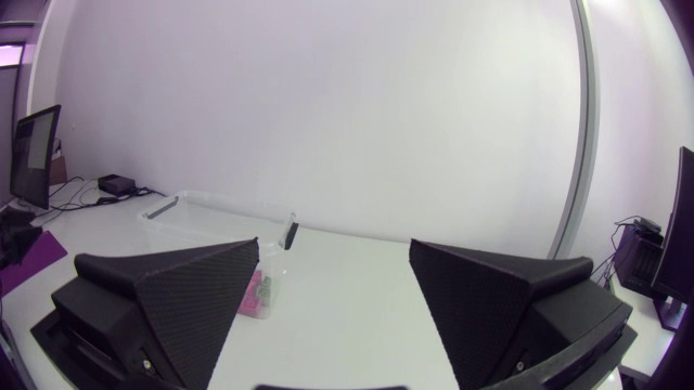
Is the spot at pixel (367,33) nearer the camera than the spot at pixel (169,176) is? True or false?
True.
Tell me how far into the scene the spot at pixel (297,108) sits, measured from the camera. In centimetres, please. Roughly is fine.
72 centimeters.
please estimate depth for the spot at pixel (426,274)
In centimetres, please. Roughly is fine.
9 centimeters.
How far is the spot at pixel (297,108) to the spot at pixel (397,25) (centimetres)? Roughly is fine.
40 centimeters.
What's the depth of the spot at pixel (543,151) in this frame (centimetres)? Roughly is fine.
63 centimeters.
